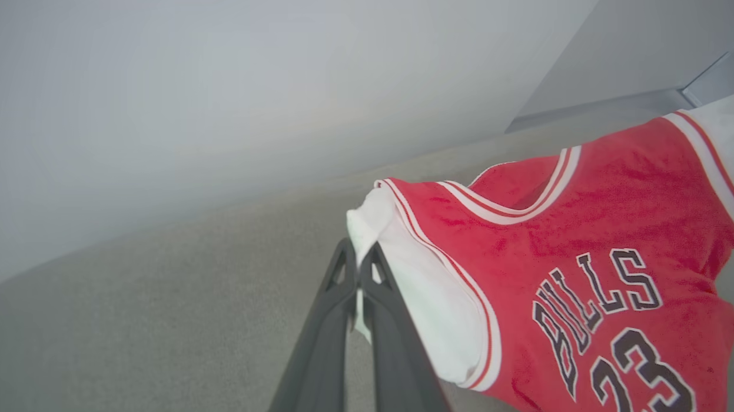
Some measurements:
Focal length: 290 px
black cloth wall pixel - Not visible.
can see the pale wall - Yep.
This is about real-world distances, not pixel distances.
pixel x=259, y=34 distance from pixel x=408, y=17 - 17.4 cm.
